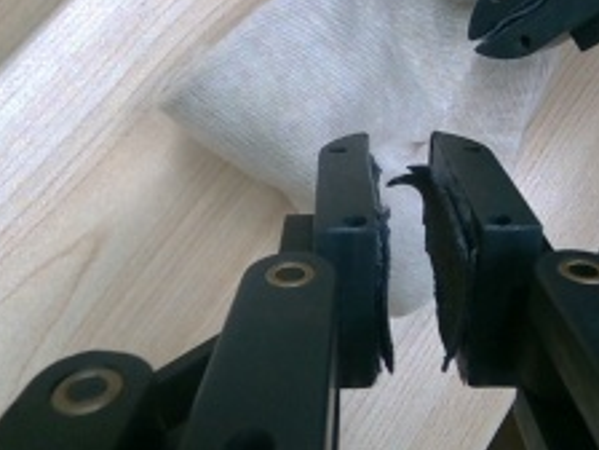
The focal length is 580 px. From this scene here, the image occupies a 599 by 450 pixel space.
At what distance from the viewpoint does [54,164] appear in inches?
5.95

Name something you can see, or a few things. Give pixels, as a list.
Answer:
- cloth (381, 44)

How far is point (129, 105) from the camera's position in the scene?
0.508 ft

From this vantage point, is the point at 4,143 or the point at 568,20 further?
the point at 4,143

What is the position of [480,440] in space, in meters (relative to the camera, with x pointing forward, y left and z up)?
(0.172, -0.054, -0.064)

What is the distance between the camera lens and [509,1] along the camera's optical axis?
117 mm

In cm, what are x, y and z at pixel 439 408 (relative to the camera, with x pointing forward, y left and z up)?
(16.9, -4.1, -5.4)

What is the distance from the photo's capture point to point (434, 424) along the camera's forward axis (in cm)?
16.9

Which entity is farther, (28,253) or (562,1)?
(28,253)

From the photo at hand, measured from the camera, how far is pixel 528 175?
17.8 centimetres

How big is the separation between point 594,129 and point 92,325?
0.535 ft

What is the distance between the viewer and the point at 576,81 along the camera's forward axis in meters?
0.18

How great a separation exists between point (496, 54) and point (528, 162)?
0.214 ft

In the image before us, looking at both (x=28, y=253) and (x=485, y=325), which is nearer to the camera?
(x=485, y=325)

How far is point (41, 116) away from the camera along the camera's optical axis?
0.15 metres

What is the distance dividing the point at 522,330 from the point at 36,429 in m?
0.05

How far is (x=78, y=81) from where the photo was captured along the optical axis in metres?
0.15
